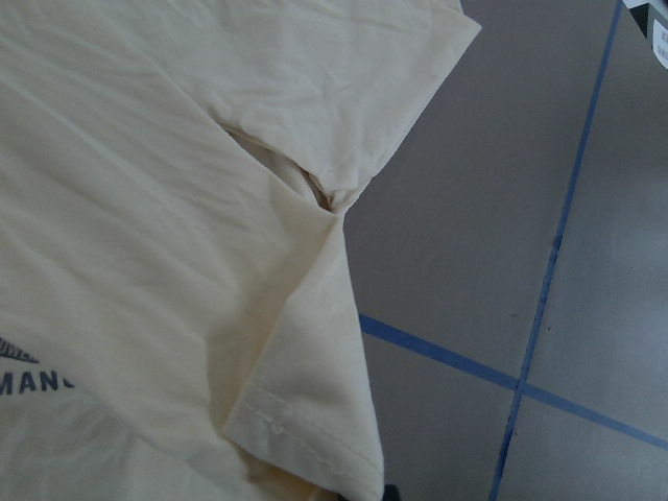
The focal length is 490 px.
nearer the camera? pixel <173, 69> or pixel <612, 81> Pixel <173, 69>, it seems.
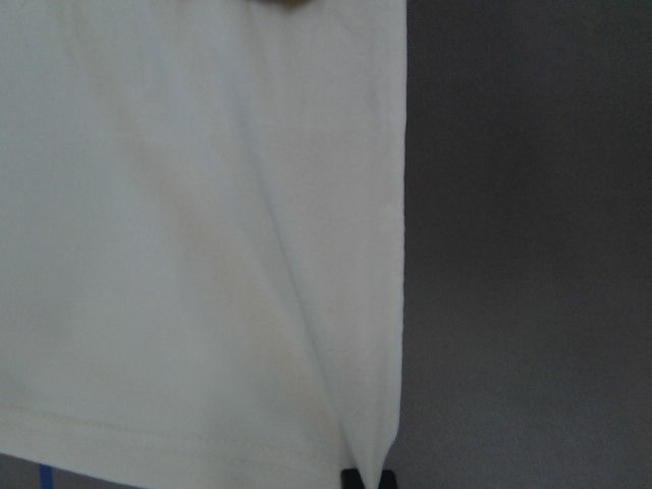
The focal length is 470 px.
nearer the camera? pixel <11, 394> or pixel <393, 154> Pixel <393, 154>, it seems.
